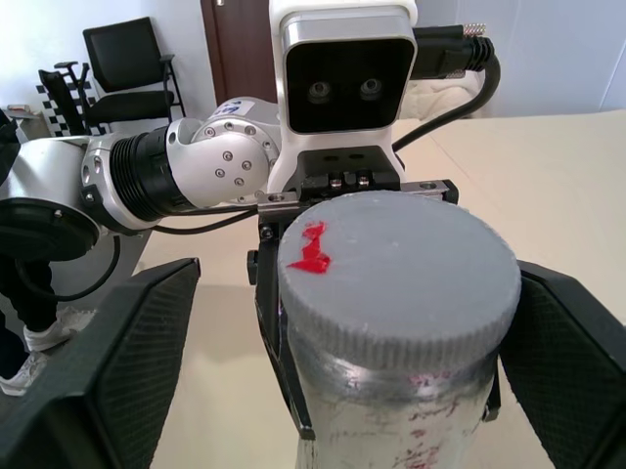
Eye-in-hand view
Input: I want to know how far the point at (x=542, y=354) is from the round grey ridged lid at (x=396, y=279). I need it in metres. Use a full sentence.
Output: The straight-line distance between the point at (x=542, y=354) and the round grey ridged lid at (x=396, y=279) is 0.032 metres.
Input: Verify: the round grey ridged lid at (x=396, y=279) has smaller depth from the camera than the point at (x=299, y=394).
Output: yes
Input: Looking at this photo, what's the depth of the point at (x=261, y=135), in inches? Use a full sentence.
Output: In camera coordinates, the point at (x=261, y=135) has a depth of 8.3 inches.
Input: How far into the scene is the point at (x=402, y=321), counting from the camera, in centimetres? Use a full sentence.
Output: The distance between the lens and the point at (x=402, y=321) is 6.5 centimetres.
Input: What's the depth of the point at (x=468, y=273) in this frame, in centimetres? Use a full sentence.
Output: From where the picture was taken, the point at (x=468, y=273) is about 7.4 centimetres away.
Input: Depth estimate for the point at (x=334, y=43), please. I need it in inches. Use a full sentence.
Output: The distance between the lens and the point at (x=334, y=43) is 4.4 inches.
